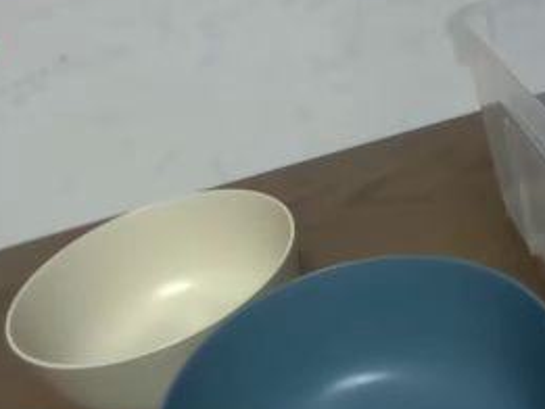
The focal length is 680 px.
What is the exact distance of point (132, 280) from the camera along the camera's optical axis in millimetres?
468

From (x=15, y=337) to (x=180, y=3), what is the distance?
294mm

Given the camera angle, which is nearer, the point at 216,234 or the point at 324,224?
the point at 216,234

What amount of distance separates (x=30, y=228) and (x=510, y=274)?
1.401 ft

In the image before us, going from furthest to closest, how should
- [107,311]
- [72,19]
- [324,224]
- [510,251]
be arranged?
[72,19]
[324,224]
[107,311]
[510,251]

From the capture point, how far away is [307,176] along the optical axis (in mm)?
597

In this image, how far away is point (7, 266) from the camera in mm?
614

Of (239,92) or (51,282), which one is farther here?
(239,92)

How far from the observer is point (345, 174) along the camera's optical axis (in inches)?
22.83

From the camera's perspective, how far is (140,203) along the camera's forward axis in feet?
2.061

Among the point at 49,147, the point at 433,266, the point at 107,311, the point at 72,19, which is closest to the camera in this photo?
the point at 433,266

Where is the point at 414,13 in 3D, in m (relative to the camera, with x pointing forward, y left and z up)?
(0.566, -0.120, 0.160)

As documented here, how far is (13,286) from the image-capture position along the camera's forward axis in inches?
22.63

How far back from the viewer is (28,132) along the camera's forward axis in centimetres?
59.2

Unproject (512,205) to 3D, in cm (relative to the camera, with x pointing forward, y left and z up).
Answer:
(41.3, -15.1, 0.0)

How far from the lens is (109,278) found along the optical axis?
461 mm

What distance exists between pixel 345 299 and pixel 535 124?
131mm

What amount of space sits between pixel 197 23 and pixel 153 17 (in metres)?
0.034

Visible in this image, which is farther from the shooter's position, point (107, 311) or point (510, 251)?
point (107, 311)

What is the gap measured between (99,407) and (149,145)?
290 millimetres

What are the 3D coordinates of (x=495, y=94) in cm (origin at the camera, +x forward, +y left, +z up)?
(32.7, -11.1, 5.4)

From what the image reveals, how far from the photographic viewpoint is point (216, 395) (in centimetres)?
31.2

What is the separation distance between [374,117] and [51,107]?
27.1 cm
